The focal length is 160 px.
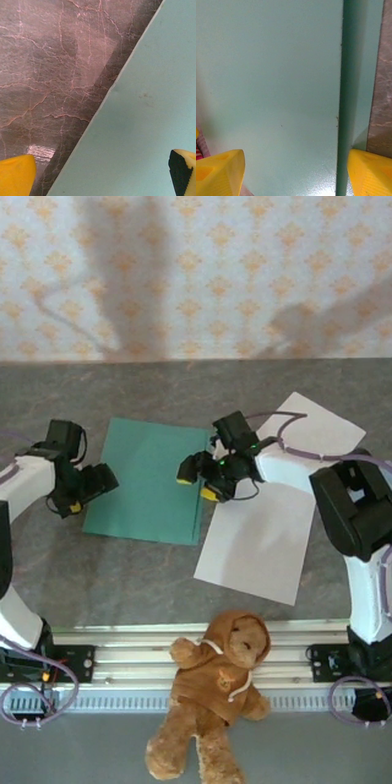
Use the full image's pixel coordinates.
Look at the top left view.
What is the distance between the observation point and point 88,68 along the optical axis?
0.350ft

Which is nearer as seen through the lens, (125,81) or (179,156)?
(179,156)

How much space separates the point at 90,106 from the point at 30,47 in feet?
0.175

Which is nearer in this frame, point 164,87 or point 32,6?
point 32,6

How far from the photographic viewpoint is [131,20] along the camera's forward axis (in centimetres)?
10.7

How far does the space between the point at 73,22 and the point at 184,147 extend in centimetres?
13.3

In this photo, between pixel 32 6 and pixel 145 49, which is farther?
pixel 145 49

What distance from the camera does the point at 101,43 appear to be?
0.105 metres

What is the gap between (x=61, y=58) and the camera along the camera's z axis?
101 mm

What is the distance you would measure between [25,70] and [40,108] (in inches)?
1.02

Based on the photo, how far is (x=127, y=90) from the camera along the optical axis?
0.377 ft

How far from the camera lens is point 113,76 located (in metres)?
0.113

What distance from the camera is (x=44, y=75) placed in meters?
0.101

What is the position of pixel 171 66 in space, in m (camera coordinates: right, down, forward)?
(0.055, -0.023, 0.117)

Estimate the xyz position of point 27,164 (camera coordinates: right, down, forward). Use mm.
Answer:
(-38, 35, 85)

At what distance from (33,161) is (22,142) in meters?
0.021

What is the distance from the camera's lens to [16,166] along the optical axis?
3.00 inches
